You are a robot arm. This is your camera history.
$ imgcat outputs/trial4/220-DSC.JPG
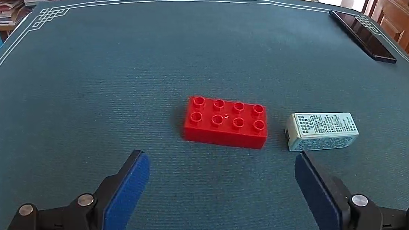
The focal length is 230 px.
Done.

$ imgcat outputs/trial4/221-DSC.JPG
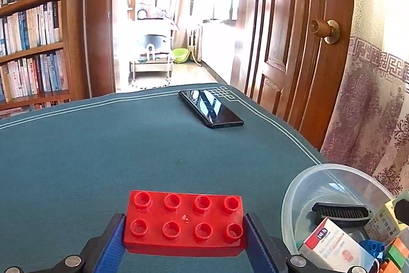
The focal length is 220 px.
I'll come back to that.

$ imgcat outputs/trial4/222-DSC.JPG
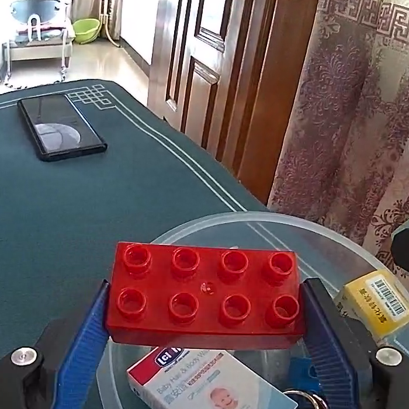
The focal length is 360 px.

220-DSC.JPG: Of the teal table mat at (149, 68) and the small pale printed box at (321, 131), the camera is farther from the teal table mat.
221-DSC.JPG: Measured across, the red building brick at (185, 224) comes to 3.3 centimetres.
